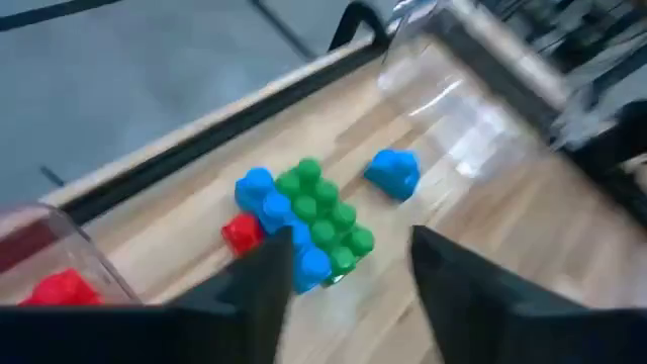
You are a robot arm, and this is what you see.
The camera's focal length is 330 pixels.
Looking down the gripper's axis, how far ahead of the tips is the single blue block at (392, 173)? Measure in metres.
0.279 m more.
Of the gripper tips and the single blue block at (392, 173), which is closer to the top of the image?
The single blue block at (392, 173) is nearer the top of the image than the gripper tips.
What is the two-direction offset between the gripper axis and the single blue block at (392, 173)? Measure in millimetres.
Shift 69 mm right and 66 mm down.
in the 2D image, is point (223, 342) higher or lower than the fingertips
Point (223, 342) is lower in the 2D image.
